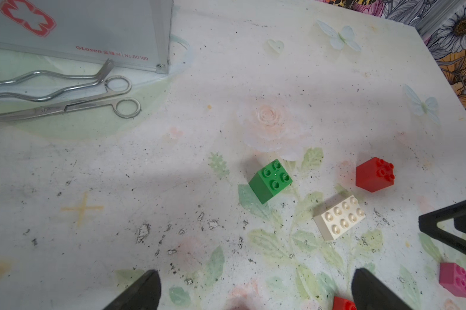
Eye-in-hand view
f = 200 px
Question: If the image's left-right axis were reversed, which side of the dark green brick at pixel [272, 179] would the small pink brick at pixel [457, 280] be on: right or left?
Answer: Left.

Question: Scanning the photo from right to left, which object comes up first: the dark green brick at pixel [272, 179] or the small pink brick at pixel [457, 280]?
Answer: The small pink brick.

